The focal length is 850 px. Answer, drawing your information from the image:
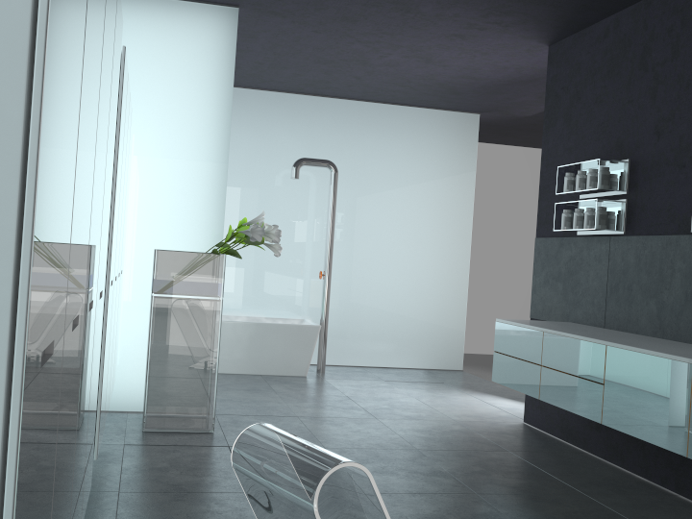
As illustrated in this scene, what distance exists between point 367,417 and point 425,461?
5.67 feet

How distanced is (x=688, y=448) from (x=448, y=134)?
810 centimetres

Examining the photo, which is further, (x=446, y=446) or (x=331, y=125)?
(x=331, y=125)

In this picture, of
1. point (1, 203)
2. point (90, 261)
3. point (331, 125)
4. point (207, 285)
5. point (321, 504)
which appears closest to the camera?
point (1, 203)

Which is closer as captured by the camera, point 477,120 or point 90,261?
point 90,261

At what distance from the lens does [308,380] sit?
34.4 ft

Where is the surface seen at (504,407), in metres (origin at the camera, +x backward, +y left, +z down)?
(-9.47, -1.75, 1.63)

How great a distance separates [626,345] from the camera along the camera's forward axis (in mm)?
5529

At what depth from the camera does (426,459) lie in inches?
262

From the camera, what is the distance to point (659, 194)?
6.55 metres

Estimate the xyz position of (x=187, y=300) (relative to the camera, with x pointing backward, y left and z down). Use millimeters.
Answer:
(-7017, 1304, 337)

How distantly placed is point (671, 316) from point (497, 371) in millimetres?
1686

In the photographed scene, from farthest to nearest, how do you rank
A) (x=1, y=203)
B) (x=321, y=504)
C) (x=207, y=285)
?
(x=207, y=285) > (x=321, y=504) > (x=1, y=203)

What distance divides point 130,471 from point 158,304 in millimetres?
1641

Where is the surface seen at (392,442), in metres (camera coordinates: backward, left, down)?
(-7.20, -0.39, 1.54)

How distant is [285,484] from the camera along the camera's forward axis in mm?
2818

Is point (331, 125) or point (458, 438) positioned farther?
point (331, 125)

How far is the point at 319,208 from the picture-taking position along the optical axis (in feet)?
39.3

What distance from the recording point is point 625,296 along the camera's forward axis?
6894 millimetres

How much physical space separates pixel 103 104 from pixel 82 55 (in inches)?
37.8

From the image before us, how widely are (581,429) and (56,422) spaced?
6.22m

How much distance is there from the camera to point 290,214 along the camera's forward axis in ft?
39.0

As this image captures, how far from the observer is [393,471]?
20.4ft
